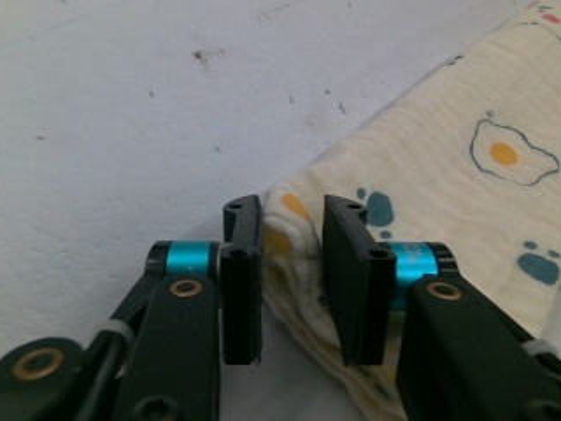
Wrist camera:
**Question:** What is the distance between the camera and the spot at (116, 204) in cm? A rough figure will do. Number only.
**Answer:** 11

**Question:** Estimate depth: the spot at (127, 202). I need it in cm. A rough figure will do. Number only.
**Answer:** 11

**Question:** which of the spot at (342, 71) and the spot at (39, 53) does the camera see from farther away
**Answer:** spot at (342, 71)

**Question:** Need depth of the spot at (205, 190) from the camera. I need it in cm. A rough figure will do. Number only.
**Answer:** 12

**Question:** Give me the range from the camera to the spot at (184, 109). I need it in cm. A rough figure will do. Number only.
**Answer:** 13

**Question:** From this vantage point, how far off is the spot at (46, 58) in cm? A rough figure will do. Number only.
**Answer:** 13

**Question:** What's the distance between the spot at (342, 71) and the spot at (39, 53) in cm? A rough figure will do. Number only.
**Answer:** 12

